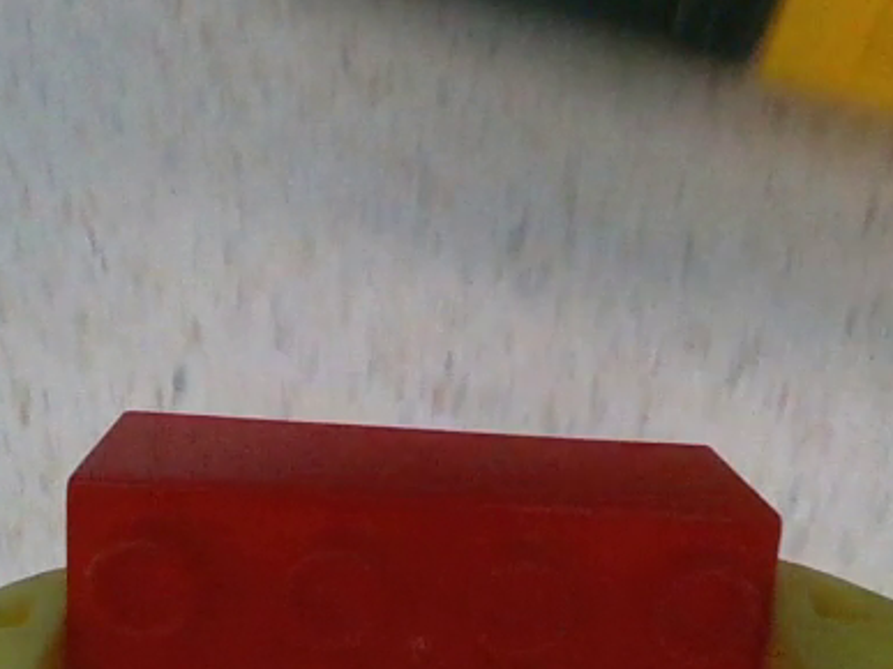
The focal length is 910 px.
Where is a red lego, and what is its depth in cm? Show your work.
Position in the image: (324, 617)
Edge pixels: (67, 604), (766, 638)
Size in the image = sqrt((766 - 67)^2 + (638 - 604)^2) = 700 px
True size ≈ 6.1 cm
Distance from the camera = focal length * true size / size in the image = 910 * 6.1 / 700 = 7.9 cm
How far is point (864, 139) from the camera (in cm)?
19.2
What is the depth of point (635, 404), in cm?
19.5
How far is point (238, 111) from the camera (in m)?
0.219
